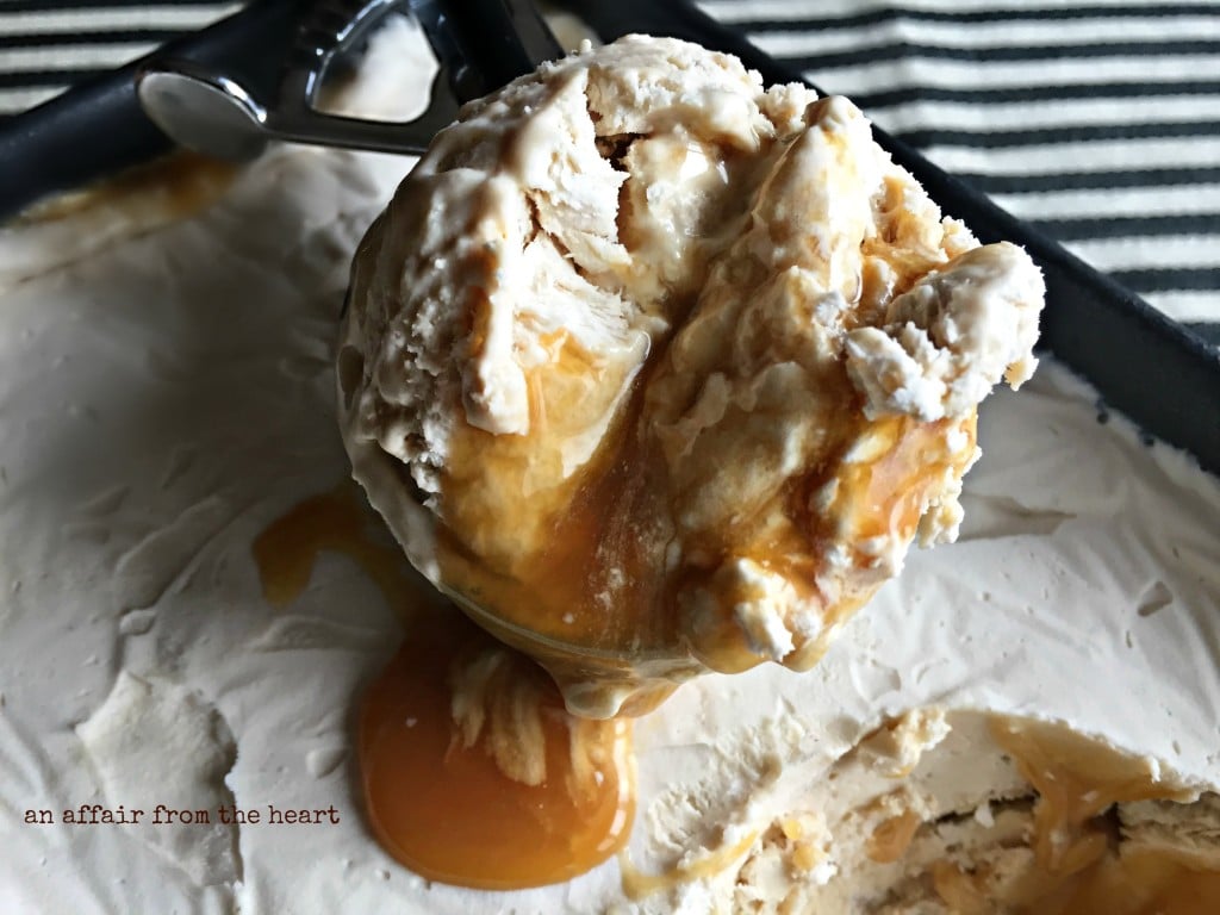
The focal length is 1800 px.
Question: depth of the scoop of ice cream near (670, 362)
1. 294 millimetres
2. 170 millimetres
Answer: 2. 170 millimetres

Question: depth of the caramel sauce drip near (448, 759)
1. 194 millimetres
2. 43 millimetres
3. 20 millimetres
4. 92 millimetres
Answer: 1. 194 millimetres

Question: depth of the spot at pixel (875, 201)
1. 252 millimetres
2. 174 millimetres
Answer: 2. 174 millimetres

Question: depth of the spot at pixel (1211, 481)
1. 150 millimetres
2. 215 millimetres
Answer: 2. 215 millimetres

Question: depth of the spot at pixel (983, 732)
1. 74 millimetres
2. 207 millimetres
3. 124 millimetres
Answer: 2. 207 millimetres

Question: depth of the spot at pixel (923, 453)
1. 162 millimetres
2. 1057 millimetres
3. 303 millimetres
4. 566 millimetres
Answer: 1. 162 millimetres

